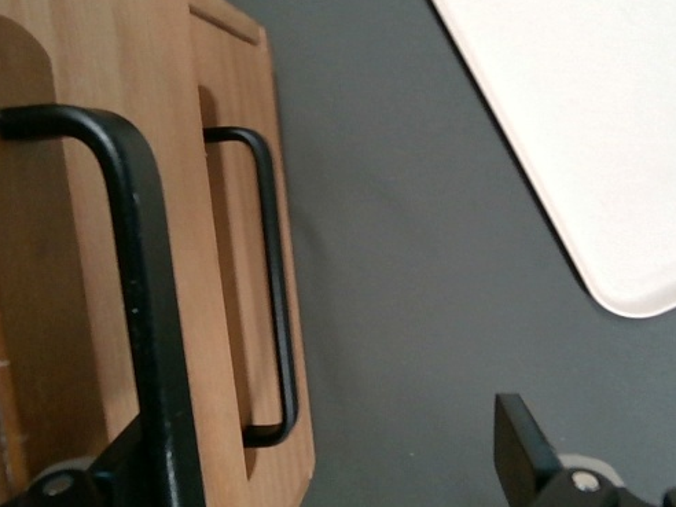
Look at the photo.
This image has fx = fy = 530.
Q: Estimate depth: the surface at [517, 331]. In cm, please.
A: 38.4 centimeters.
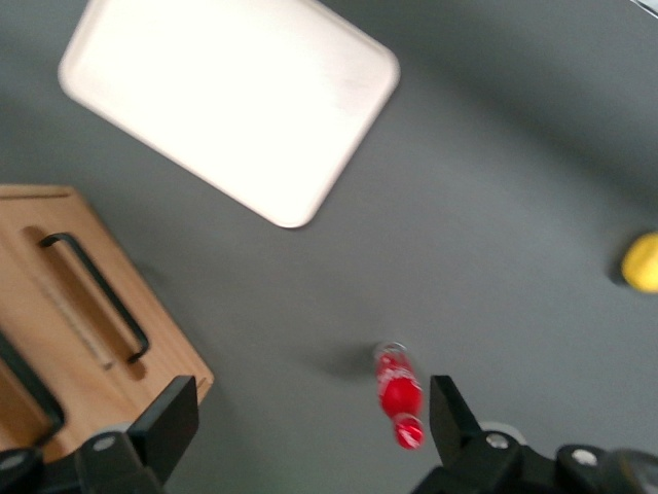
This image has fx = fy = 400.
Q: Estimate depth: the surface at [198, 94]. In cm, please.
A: 52.7 centimeters.
